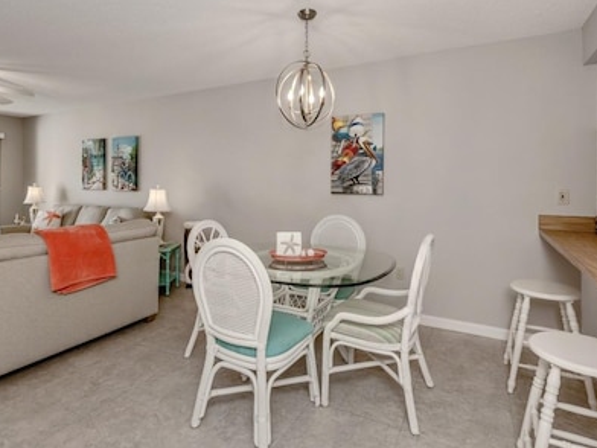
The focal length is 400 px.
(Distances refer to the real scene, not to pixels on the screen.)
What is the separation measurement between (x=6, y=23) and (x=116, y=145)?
2.73 m

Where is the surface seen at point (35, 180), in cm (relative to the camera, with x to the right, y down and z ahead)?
(-438, -71, 596)

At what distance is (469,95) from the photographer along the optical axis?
11.2ft

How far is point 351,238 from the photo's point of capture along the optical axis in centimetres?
330

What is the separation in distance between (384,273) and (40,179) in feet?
19.6

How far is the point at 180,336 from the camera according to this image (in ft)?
10.3

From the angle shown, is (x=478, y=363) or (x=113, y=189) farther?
(x=113, y=189)

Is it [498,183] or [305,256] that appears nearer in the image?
[305,256]

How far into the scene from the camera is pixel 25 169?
6045mm

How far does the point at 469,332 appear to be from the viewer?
11.7 feet

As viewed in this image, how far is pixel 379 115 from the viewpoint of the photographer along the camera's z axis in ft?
12.0

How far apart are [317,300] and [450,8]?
6.63 feet

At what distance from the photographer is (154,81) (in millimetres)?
4112

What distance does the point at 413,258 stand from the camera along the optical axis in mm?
3696

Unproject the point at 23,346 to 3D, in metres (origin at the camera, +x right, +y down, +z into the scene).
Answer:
(-1.72, 0.77, 2.27)

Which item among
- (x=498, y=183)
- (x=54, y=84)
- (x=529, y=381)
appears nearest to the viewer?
(x=529, y=381)

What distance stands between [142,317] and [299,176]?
2.01 meters

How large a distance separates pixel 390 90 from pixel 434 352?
84.8 inches

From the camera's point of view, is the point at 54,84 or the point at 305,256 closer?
the point at 305,256

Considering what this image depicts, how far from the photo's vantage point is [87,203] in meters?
5.49

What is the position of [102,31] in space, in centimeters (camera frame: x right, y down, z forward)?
(-147, -144, 271)

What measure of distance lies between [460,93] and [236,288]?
2.64 meters

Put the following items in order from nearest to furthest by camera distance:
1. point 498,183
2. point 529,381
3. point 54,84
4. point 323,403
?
point 323,403, point 529,381, point 498,183, point 54,84
